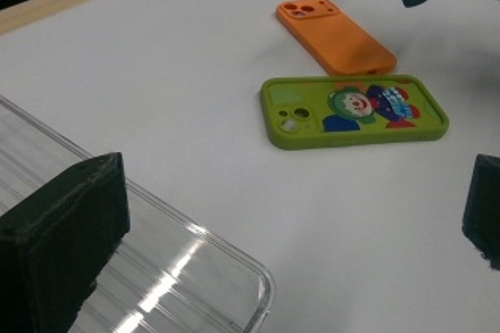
In the picture, does the path from the orange phone case at 350,54 to the green clown phone case at 324,111 go down or up?
down
Picture the camera frozen in place: which way must the orange phone case at 350,54 move to reach the horizontal centre of the image?
left
